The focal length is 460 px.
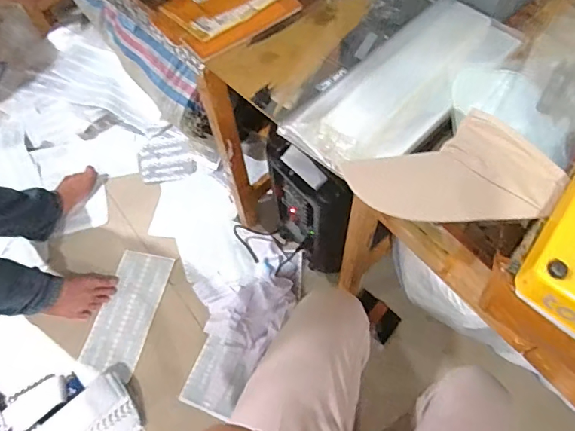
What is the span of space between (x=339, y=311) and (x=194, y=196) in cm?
88.9

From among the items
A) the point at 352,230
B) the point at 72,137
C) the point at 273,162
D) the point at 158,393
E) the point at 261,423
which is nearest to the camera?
the point at 261,423

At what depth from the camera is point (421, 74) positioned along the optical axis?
1.942 feet

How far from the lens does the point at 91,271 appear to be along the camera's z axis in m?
1.36

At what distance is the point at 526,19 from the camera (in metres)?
0.69

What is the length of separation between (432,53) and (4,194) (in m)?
1.10

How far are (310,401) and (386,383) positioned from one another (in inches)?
28.15

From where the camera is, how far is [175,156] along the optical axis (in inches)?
59.36

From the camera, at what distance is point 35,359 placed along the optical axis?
123.9 cm

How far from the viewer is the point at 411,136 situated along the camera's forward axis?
0.57 meters

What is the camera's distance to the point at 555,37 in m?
0.67

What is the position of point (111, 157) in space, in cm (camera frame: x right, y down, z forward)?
(-56.2, -18.9, 150.6)

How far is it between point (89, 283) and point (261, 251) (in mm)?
482

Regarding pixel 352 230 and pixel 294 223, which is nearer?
pixel 352 230

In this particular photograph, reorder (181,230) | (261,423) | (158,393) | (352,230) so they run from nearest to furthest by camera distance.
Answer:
(261,423), (352,230), (158,393), (181,230)

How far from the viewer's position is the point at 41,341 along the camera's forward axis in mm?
1253

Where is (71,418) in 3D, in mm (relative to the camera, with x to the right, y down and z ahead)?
(-500, 472, 1134)

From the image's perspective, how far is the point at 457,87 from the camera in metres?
0.59

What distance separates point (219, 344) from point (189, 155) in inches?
24.20

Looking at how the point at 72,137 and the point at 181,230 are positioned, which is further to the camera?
the point at 72,137

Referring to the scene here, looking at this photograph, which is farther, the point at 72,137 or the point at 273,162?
the point at 72,137

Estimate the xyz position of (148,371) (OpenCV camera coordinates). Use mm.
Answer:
(-354, 396, 1222)

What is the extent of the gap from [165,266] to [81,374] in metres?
0.33
